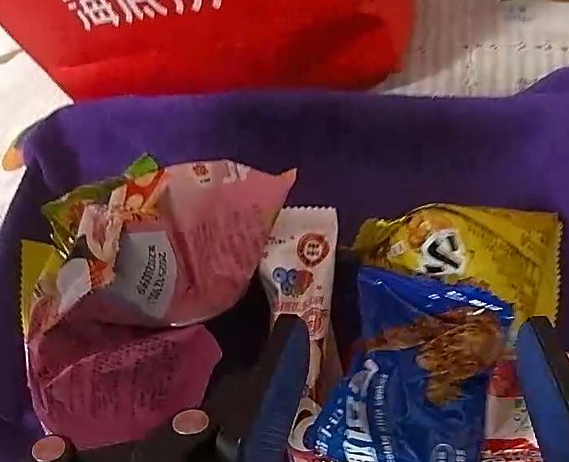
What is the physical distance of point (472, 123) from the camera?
0.185 metres

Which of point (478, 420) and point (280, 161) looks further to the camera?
point (280, 161)

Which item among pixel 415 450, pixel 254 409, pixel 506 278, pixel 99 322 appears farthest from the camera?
pixel 99 322

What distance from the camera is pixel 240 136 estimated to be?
23.4 centimetres

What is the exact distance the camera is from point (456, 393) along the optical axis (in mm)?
116

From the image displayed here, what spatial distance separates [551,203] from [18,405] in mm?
289

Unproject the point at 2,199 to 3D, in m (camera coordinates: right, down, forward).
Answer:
(-0.215, -0.019, 0.331)

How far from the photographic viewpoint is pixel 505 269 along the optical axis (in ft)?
0.489

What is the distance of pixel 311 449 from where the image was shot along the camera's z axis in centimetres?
16.5

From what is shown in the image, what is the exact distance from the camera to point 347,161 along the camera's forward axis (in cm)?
21.6

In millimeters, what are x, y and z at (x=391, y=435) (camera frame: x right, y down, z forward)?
(24, 52, 116)

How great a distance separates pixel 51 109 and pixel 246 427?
351 millimetres

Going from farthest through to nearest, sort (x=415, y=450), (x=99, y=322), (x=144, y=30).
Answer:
1. (x=144, y=30)
2. (x=99, y=322)
3. (x=415, y=450)

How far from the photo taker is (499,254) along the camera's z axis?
0.148 m

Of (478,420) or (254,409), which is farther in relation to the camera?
(478,420)

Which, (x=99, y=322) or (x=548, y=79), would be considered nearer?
(x=99, y=322)

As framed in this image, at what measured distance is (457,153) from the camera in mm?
192

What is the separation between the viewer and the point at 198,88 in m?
0.261

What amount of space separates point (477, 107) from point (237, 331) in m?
0.134

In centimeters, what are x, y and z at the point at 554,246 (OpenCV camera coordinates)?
(10.2, 0.7, 17.0)

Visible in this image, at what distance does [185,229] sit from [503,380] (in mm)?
118

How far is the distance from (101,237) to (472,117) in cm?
14.6

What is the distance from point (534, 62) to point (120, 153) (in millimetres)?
230
